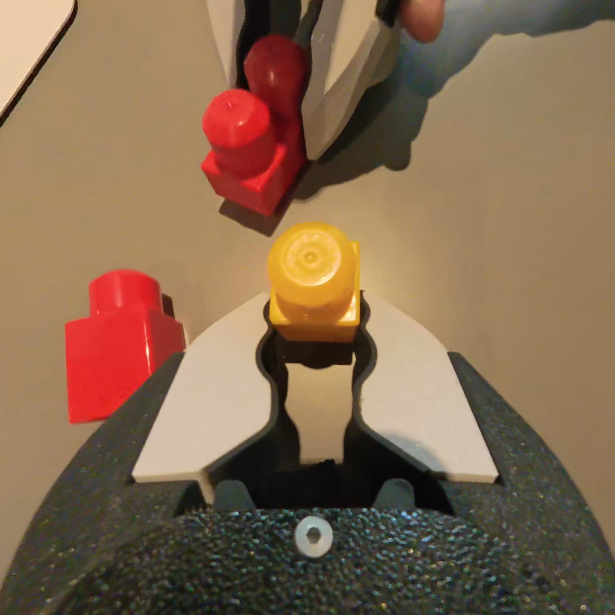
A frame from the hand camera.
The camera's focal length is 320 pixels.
1. From where the camera sits, does the spot at (373, 28) lie nearer than the spot at (389, 296)?
Yep.
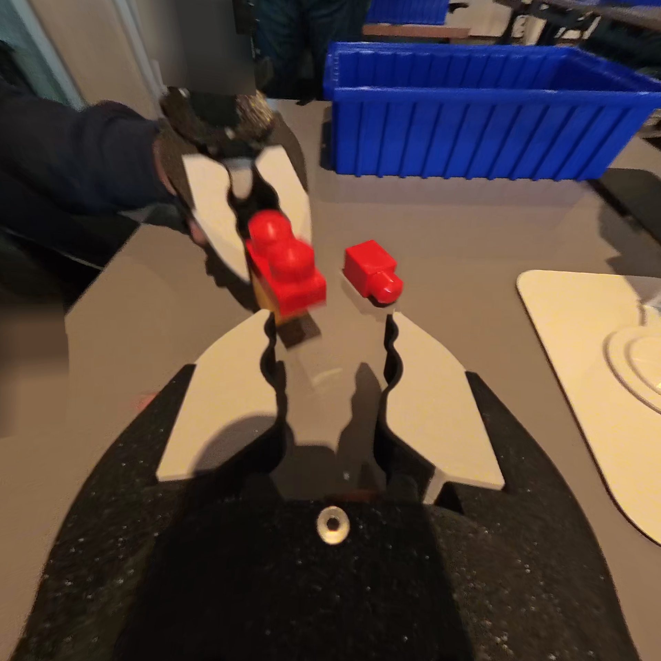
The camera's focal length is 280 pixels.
2. From where the camera sits, does the spot at (568, 235) lie nearer than the spot at (243, 160)?
Nope.
